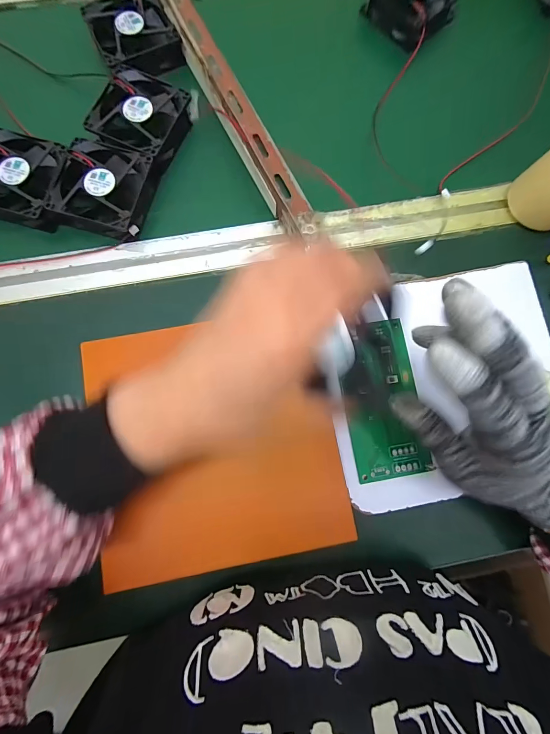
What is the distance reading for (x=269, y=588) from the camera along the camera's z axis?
235 millimetres

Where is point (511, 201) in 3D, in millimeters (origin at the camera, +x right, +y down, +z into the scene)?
(239, -167, 333)

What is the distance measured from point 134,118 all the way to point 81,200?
0.319 feet

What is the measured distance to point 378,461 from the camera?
0.281 m

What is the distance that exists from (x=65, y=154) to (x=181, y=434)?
0.311 meters

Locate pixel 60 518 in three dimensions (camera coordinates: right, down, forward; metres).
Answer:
(-0.113, 0.080, 0.173)

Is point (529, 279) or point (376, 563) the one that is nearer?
point (376, 563)

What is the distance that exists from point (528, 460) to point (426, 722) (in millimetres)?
140

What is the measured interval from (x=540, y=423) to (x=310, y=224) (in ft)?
0.817

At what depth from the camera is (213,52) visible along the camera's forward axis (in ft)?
1.176

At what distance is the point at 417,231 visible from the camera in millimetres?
329

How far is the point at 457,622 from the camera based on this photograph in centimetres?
20.8

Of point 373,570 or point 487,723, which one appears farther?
point 373,570

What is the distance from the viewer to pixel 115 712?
0.588 ft

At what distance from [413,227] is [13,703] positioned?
0.453 m

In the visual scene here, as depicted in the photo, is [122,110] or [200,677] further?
[122,110]

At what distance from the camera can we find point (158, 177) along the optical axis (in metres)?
0.331

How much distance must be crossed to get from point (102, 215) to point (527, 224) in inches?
16.18

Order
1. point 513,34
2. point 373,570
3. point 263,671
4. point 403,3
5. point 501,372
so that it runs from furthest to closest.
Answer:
1. point 513,34
2. point 403,3
3. point 373,570
4. point 263,671
5. point 501,372

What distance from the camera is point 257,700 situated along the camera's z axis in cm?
16.8

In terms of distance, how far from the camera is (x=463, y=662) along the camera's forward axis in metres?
0.186

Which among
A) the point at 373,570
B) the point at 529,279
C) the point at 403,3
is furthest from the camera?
the point at 403,3

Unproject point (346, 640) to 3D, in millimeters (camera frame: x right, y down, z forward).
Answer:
(43, 164, 197)
